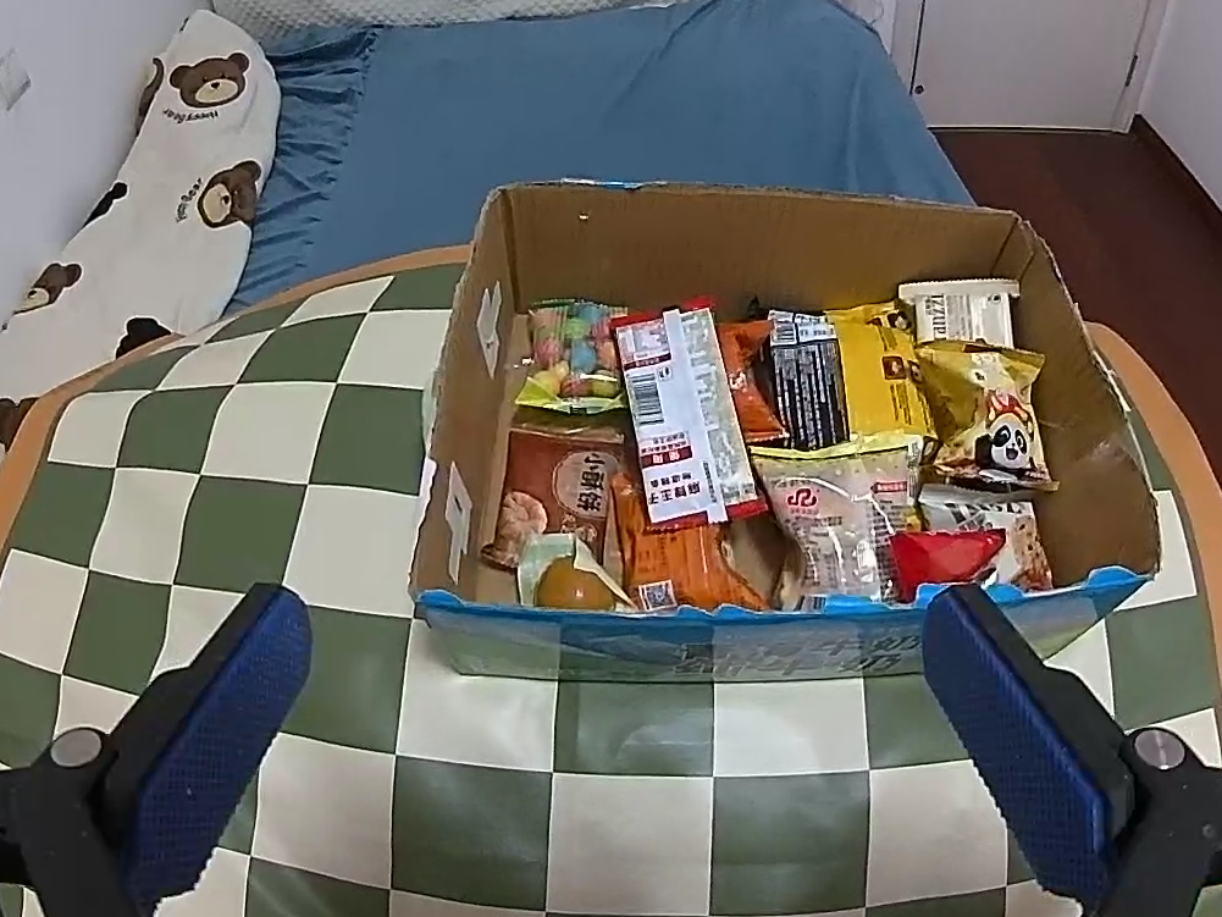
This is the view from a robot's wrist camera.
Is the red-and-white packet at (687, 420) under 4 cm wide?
Nope.
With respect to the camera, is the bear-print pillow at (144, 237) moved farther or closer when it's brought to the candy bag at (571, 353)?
Closer.
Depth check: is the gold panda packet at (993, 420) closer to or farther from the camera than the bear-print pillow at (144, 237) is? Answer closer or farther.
Closer.
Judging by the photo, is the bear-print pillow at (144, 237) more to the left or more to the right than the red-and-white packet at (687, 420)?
Left.
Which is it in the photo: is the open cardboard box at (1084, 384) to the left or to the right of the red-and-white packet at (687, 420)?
Right.
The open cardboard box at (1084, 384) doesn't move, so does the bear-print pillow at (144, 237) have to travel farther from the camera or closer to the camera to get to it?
Closer.
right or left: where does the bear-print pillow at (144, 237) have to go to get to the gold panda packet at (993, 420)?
Right.
